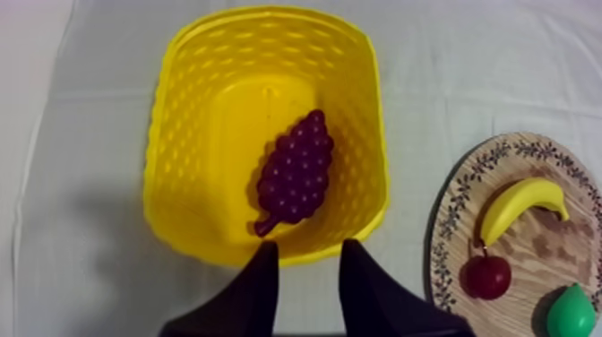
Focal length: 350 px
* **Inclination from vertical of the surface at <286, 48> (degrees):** 9
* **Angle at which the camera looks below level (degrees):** 75
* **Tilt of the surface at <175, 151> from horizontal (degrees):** 81
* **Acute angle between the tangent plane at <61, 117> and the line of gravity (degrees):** 90
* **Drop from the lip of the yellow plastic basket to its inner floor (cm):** 11
